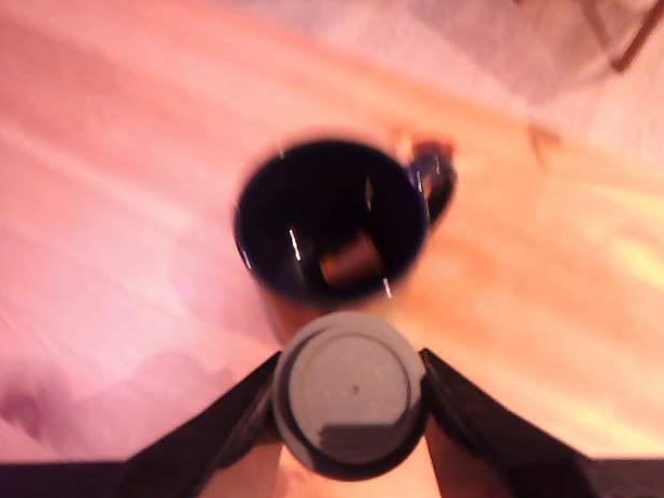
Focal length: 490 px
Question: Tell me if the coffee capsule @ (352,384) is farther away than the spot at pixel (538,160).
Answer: No.

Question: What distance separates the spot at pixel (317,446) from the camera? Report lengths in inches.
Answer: 3.9 inches.

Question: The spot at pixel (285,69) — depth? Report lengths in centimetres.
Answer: 36.4 centimetres.

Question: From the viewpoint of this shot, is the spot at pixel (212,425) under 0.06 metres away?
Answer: No.

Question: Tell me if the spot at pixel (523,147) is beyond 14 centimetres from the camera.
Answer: Yes.

